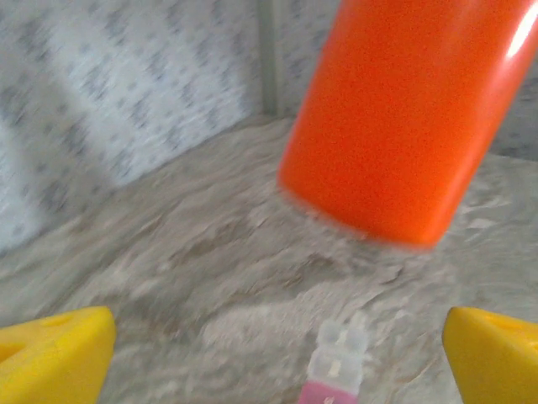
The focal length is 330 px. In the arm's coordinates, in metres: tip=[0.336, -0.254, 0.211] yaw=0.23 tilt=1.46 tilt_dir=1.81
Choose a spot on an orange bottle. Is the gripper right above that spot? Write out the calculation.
Orange bottle: at (417, 79)
Spot straight below the gripper: below the image
Gap right in the image ~ 0.036 m
Gap up in the image ~ 0.019 m
Image right, in the arm's axes = (cos(yaw), sin(yaw)) = (cos(0.23), sin(0.23)) = (0.974, 0.228)
Image up, in the arm's axes = (-sin(yaw), cos(yaw)) = (-0.228, 0.974)
Move = gap right * image right + gap up * image up = 0.036 * (0.974, 0.228) + 0.019 * (-0.228, 0.974) = (0.031, 0.027) m
Target = tip + move = (0.336, -0.254) + (0.031, 0.027) = (0.367, -0.227) m
Distance to move = sqrt(0.031**2 + 0.027**2) = 0.041 m
Lined up (within 0.02 m)? 0.041 >= 0.02, so no
